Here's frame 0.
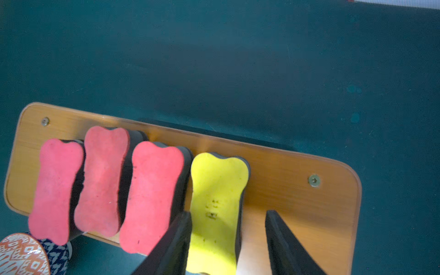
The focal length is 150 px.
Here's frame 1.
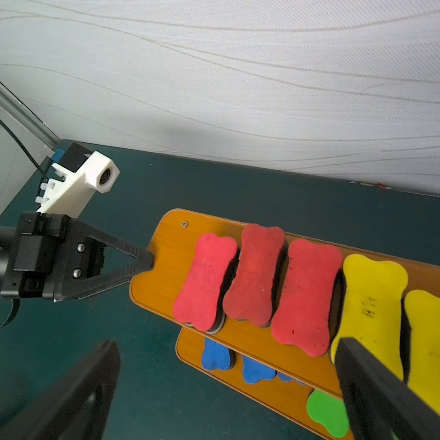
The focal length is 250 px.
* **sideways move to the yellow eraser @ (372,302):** right: 9.2 centimeters
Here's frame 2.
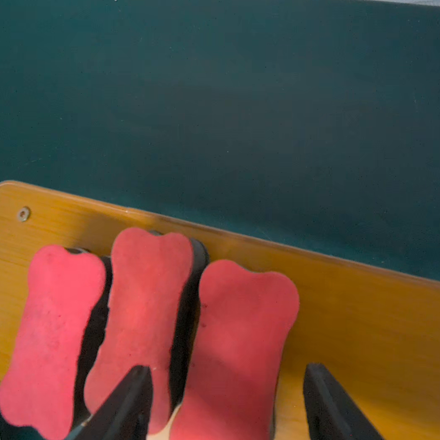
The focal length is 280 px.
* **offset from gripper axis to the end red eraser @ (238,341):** right: 0.3 centimeters, up: 0.7 centimeters
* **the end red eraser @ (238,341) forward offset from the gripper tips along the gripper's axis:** 1.2 centimeters
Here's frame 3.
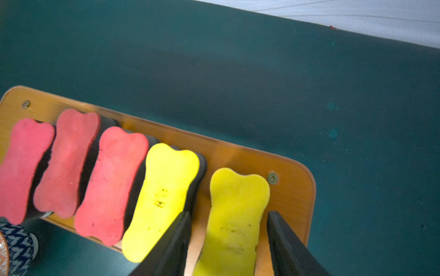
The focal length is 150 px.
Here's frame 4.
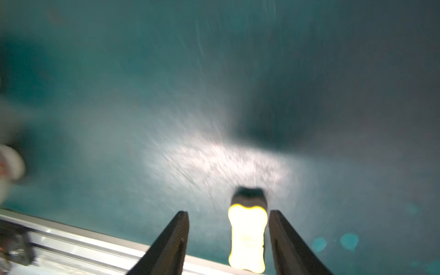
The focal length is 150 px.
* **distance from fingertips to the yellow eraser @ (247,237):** 7.6 centimeters
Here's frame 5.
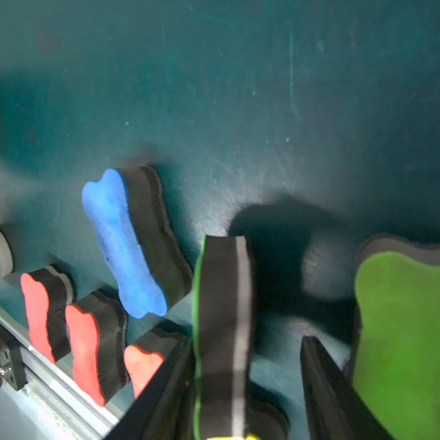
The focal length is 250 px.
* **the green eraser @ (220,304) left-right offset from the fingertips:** left: 1.1 centimeters
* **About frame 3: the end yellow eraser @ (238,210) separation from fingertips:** 1.1 centimeters
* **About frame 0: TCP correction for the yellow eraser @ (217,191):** left: 0.9 centimeters, up: 1.4 centimeters
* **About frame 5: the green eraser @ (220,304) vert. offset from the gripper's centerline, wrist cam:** up: 2.3 centimeters
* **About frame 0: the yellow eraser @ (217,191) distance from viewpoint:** 9.9 centimeters
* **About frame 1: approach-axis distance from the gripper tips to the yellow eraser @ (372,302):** 5.6 centimeters
